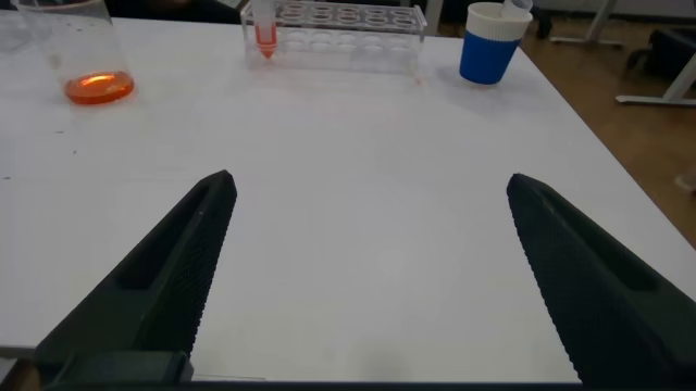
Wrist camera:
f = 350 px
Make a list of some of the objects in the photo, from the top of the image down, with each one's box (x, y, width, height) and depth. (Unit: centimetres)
- clear plastic cup: [12, 0, 122, 104], 36.0 cm
- plastic centrifuge tube: [251, 0, 26, 59], 45.3 cm
- clear test tube rack: [241, 0, 185, 75], 47.1 cm
- blue and white cup: [460, 2, 72, 83], 43.2 cm

